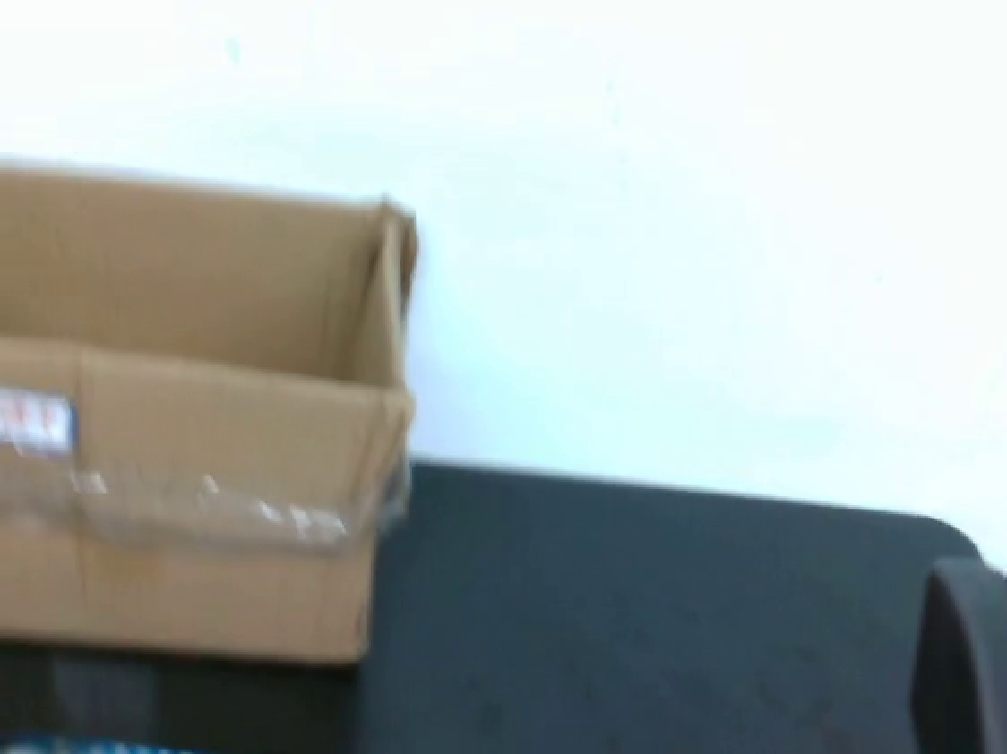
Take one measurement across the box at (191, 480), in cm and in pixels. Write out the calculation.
True span ≈ 24.9 cm
Edge pixels: (178, 649), (214, 192)
Apparent span = sqrt((214 - 178)^2 + (649 - 192)^2) = 458 px
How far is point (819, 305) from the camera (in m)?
0.697
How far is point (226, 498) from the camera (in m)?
0.475
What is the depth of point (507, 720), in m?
0.560
